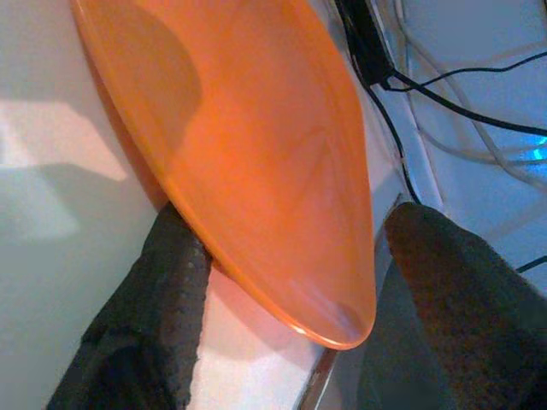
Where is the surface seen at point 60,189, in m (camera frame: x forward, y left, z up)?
(0.074, 0.046, 0.004)

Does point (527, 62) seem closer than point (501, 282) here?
No

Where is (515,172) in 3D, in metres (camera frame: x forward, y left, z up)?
(0.419, -0.296, 0.045)

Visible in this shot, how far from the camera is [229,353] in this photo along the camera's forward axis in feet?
0.332

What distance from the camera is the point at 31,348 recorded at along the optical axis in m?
0.066

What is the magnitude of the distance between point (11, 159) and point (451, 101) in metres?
0.458

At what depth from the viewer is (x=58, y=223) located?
2.86 inches

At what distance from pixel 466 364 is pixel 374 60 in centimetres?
40.1

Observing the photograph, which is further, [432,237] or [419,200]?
[419,200]

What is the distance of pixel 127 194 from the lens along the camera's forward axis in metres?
0.085

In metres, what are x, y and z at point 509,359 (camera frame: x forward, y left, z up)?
(0.059, -0.040, -0.026)

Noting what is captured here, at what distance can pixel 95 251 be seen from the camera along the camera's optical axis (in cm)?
7.7

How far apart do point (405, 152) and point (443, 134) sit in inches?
2.00

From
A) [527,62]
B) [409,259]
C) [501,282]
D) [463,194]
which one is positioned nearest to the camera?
[501,282]

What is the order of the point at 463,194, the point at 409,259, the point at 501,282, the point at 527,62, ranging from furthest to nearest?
the point at 463,194 > the point at 527,62 > the point at 409,259 > the point at 501,282

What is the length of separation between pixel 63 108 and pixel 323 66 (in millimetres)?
194

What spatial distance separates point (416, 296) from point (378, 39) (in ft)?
1.271

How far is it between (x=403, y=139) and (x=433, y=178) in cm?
6.8

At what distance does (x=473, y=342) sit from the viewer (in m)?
0.066

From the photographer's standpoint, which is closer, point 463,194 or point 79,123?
point 79,123

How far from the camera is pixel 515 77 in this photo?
0.384 metres

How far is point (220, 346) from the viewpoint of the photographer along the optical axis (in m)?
0.099

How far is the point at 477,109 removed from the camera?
0.410 meters
